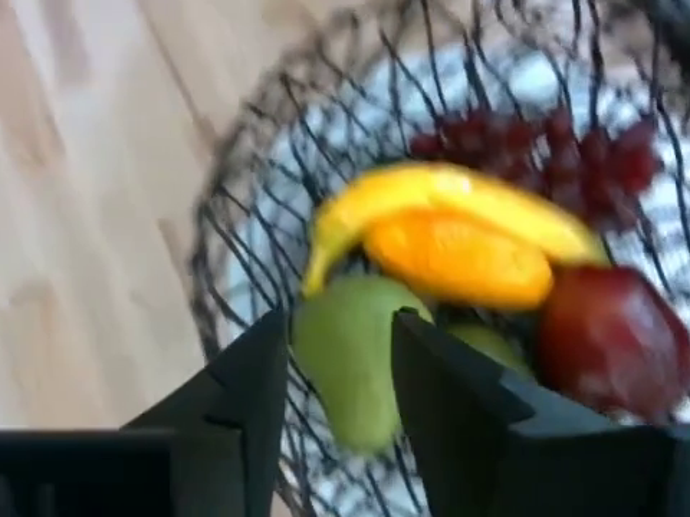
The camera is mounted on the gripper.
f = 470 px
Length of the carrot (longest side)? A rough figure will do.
112 millimeters
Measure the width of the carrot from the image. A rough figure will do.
48 millimeters
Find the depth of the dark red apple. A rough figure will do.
246 millimeters
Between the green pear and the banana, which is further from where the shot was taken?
the banana
